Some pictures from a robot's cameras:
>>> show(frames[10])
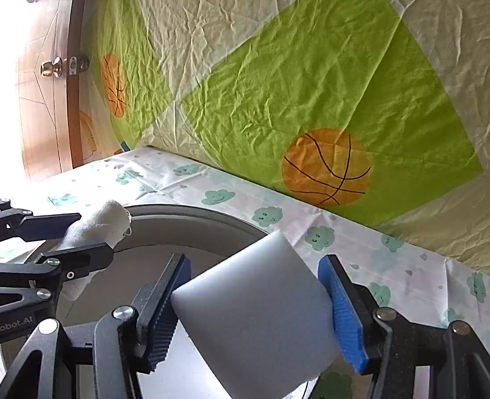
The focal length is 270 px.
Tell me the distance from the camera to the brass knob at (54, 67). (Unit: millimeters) 591 mm.
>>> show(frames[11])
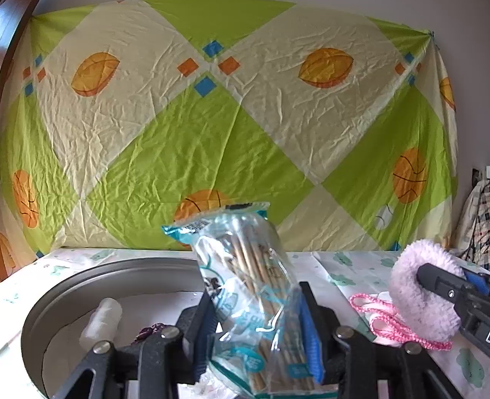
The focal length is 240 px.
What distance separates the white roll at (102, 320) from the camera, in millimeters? 198 mm.
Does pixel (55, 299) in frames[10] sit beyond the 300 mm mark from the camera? No.
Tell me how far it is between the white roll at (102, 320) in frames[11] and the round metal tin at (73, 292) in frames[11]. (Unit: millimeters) 72 mm.
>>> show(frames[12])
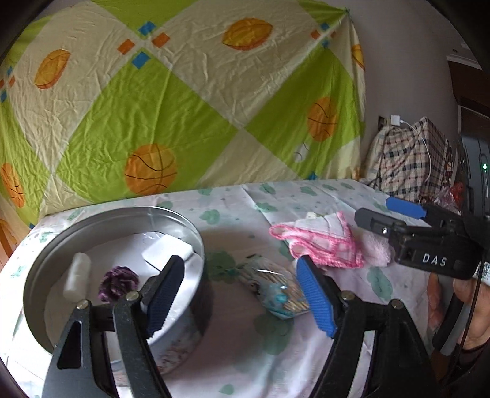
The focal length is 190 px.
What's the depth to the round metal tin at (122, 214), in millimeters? 284 mm.
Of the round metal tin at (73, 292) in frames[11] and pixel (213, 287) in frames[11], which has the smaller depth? Pixel (213, 287) in frames[11].
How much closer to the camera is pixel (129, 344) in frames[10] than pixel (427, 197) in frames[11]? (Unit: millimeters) 477 mm.
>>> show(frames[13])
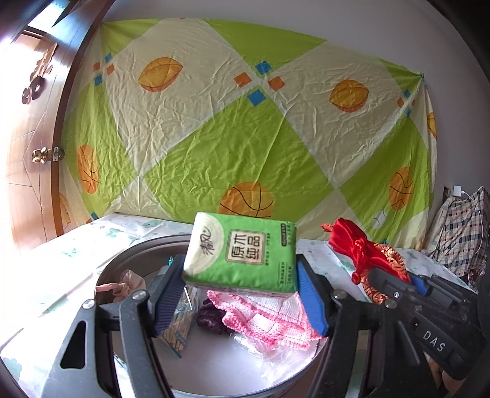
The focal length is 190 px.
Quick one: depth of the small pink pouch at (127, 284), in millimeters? 173 mm.
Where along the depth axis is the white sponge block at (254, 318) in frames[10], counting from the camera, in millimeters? 86 mm.
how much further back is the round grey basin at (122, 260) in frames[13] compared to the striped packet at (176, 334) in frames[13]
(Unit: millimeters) 54 mm.
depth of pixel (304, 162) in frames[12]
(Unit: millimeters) 591 mm.
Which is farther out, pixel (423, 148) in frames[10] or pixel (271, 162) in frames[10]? Pixel (271, 162) in frames[10].
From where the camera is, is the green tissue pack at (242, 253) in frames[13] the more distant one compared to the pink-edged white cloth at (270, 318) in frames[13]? No.
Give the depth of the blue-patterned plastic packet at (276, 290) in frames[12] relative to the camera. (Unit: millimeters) 189 mm.
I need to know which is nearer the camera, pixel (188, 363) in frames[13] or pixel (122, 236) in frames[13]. Pixel (188, 363) in frames[13].
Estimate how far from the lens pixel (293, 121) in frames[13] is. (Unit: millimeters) 436 mm.
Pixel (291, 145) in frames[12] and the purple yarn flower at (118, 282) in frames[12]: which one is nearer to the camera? The purple yarn flower at (118, 282) in frames[12].
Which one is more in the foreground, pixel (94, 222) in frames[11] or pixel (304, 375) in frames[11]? Pixel (304, 375) in frames[11].
